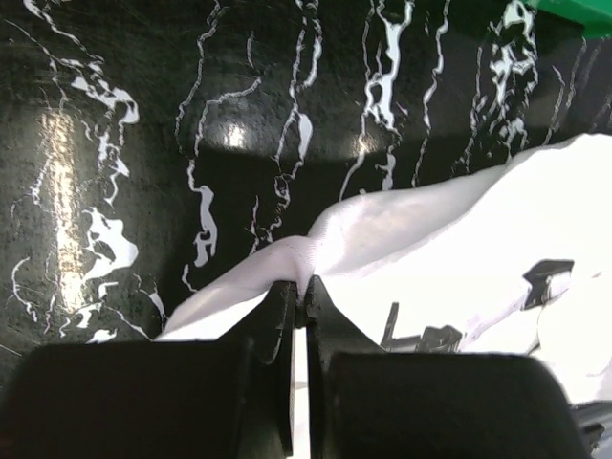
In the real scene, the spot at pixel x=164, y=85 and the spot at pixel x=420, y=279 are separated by 214 mm, point to point.
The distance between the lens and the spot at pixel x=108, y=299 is 223 mm.
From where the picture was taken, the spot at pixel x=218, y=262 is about 241 mm away.
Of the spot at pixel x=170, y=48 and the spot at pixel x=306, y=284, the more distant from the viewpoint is the spot at pixel x=170, y=48.
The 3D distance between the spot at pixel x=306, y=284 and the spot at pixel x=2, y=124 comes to 164 mm.
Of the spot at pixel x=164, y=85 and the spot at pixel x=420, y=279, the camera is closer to the spot at pixel x=164, y=85.
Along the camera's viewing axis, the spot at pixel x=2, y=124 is 172 mm out.
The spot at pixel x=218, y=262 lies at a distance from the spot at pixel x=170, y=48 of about 125 mm.
